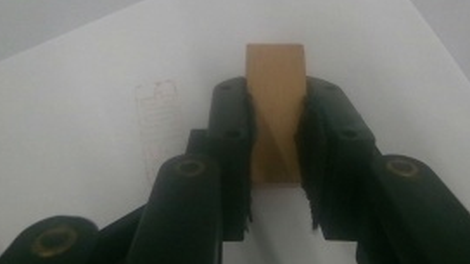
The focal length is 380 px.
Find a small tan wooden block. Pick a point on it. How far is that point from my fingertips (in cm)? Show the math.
Where the fingertips would meet: pixel (272, 128), depth ≈ 11.2 cm
Small tan wooden block: pixel (275, 61), depth ≈ 9.8 cm
Forward = object depth - fingertip depth = 9.8 - 11.2 = -1.4 cm
Right of the fingertips ≈ 0.0 cm
Down from the fingertips ≈ -1.9 cm
Straight-line distance = √(forward² + right² + down²) = √((-1.4)² + 0.0² + (-1.9)²) = 2.4 cm
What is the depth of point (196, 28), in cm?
12.3
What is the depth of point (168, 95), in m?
0.116
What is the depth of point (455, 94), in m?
0.120
